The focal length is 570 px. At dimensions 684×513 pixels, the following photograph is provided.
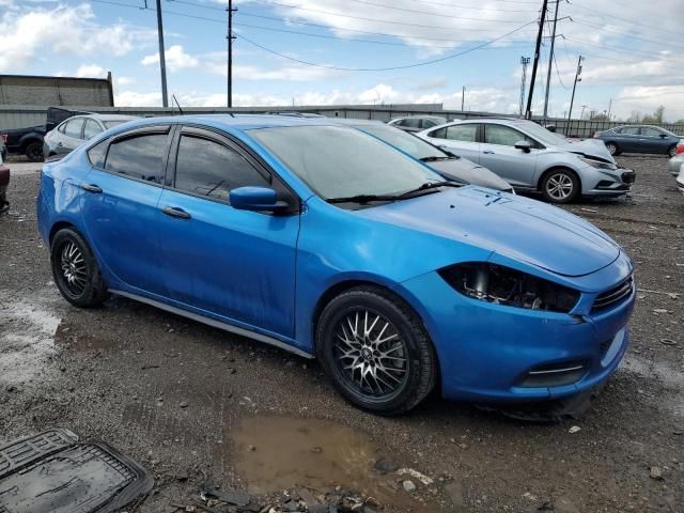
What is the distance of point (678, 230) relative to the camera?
827cm

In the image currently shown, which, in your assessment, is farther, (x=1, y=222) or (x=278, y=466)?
(x=1, y=222)

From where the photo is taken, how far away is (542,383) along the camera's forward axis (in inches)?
112

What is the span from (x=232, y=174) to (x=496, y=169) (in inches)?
315

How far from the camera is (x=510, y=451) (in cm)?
289

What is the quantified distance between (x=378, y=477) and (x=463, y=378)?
25.2 inches

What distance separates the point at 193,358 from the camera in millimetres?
3910

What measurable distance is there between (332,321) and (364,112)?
34187mm

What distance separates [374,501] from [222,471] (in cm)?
74

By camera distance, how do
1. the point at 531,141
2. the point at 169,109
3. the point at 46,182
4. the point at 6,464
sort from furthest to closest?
the point at 169,109 → the point at 531,141 → the point at 46,182 → the point at 6,464

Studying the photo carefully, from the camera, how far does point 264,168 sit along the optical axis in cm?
353

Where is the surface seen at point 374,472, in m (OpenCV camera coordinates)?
(0.15, 1.03, 2.71)

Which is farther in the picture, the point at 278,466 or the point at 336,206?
the point at 336,206

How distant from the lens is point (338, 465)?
2.77 m

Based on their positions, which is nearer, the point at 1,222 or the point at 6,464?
the point at 6,464

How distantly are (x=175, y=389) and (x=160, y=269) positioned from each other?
3.02 feet

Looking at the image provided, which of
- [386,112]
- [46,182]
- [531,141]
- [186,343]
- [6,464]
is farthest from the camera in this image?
[386,112]

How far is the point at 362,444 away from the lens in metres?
2.94

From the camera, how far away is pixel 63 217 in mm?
4633

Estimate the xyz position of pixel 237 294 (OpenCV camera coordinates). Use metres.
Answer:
(-0.66, 0.24, 3.59)

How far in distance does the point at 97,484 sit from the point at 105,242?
2209 millimetres

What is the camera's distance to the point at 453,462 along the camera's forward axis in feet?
9.19

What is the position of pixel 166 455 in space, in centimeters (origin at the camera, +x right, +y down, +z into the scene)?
(-87, 99, 283)
